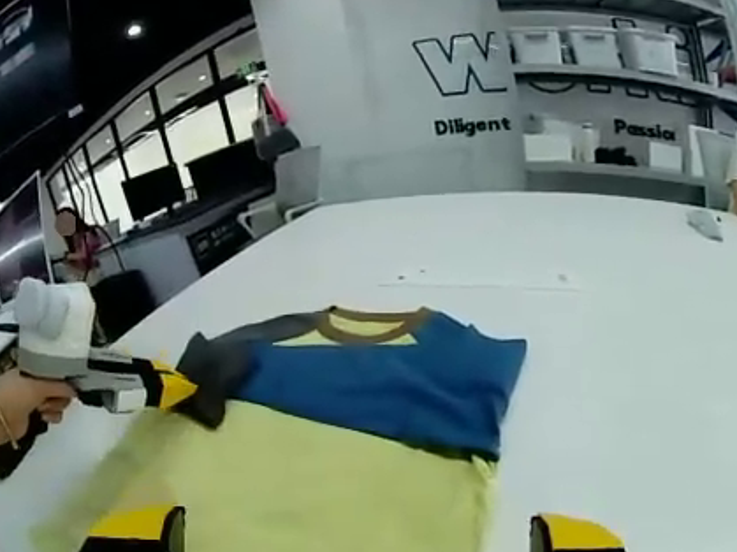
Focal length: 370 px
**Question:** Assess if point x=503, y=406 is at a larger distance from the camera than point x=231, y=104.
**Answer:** no

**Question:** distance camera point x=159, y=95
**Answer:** 3.49 m

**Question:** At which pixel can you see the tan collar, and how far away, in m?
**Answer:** x=373, y=326, 0.42 m

